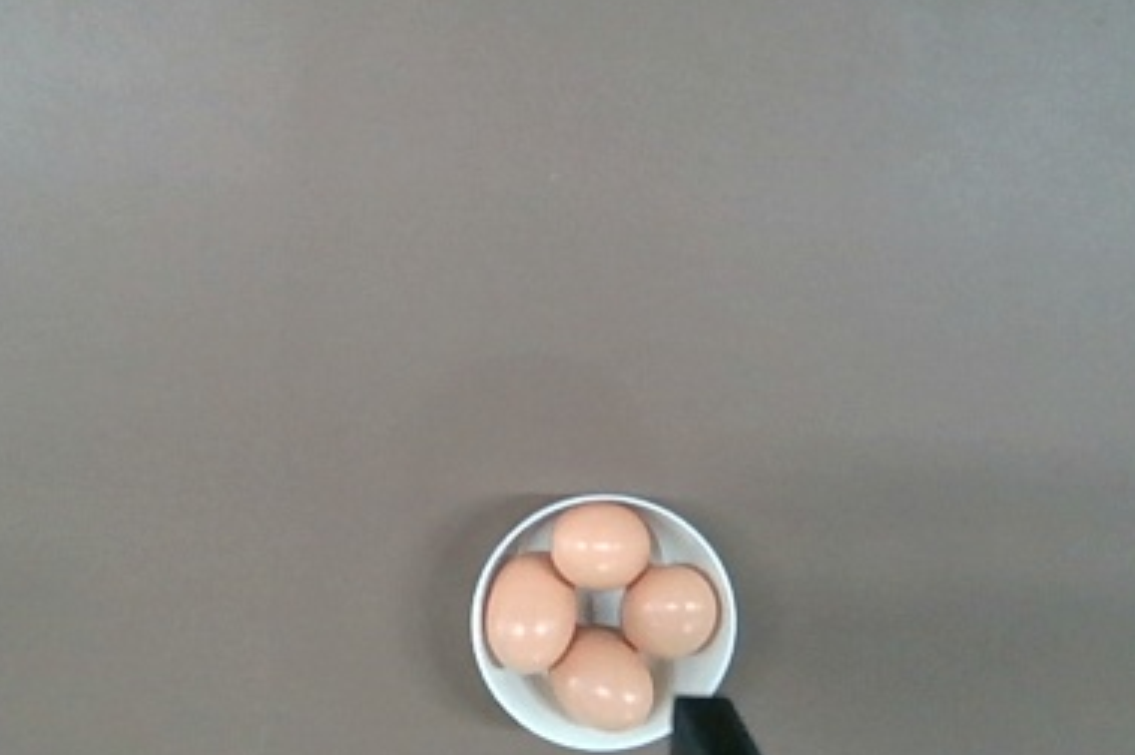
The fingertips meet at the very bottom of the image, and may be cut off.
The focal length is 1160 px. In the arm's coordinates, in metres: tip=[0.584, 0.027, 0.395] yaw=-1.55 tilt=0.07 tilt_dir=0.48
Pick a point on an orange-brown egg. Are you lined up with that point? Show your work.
Orange-brown egg: at (600, 684)
Spot straight below the gripper: (413, 379)
Error right in the image ≈ 0.081 m
Error up in the image ≈ -0.128 m
Image right, in the arm's axes = (cos(yaw), sin(yaw)) = (cos(-1.55), sin(-1.55)) = (0.021, -1.000)
Image up, in the arm's axes = (-sin(yaw), cos(yaw)) = (1.000, 0.021)
Move = error right × image right + error up × image up = 0.081 × (0.021, -1.000) + (-0.128) × (1.000, 0.021) = (-0.126, -0.084) m
Target = tip + move = (0.584, 0.027) + (-0.126, -0.084) = (0.458, -0.057) m
Length of the move = √((-0.126)² + (-0.084)²) = 0.151 m
Lined up (within 0.02 m)? 0.151 ≥ 0.02, so no
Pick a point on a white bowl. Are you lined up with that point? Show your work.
White bowl: at (525, 696)
Spot straight below the gripper: (413, 379)
Error right in the image ≈ 0.050 m
Error up in the image ≈ -0.141 m
Image right, in the arm's axes = (cos(yaw), sin(yaw)) = (cos(-1.55), sin(-1.55)) = (0.021, -1.000)
Image up, in the arm's axes = (-sin(yaw), cos(yaw)) = (1.000, 0.021)
Move = error right × image right + error up × image up = 0.050 × (0.021, -1.000) + (-0.141) × (1.000, 0.021) = (-0.140, -0.053) m
Target = tip + move = (0.584, 0.027) + (-0.140, -0.053) = (0.444, -0.026) m
Length of the move = √((-0.140)² + (-0.053)²) = 0.150 m
Lined up (within 0.02 m)? 0.150 ≥ 0.02, so no
